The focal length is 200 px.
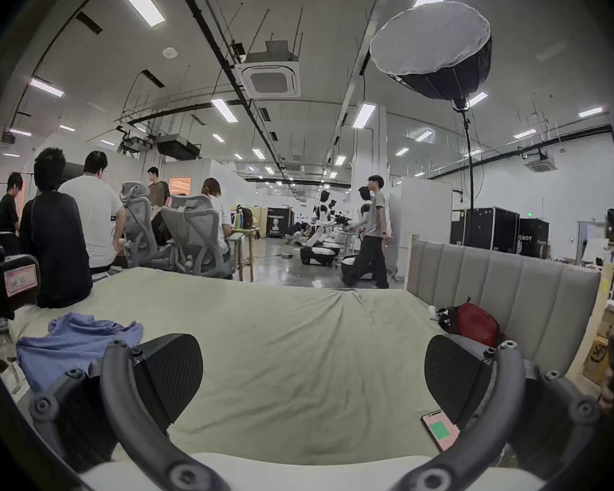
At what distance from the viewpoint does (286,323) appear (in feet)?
2.440

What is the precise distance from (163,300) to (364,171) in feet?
14.384

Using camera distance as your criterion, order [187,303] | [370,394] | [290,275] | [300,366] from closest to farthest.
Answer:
[370,394], [300,366], [187,303], [290,275]

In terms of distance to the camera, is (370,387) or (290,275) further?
(290,275)

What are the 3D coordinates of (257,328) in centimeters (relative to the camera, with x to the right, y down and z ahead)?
(-18.4, 30.6, 68.7)

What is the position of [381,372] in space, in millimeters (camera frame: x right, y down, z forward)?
(208, 366, 472)

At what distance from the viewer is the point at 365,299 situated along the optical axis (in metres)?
1.040

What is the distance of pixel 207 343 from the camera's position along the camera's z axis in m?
0.541

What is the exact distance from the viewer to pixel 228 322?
691mm

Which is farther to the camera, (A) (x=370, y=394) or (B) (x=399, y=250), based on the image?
(B) (x=399, y=250)

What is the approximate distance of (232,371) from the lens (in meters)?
0.443

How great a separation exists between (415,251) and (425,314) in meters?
0.334

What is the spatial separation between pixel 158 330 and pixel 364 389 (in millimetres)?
676

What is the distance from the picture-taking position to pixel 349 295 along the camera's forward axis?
108.9cm

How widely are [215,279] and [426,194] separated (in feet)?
11.294

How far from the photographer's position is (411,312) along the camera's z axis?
84.3cm

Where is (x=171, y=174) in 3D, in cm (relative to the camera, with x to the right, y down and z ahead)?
(-424.5, -213.9, 502.3)

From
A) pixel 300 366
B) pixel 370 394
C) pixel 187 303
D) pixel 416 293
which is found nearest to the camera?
pixel 370 394

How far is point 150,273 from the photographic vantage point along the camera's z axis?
1.067 m

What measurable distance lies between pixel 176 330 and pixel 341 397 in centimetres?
57.5

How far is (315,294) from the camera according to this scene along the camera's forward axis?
1082 mm

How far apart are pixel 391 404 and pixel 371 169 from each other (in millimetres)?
4518

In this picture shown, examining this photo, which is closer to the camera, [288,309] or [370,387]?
[370,387]
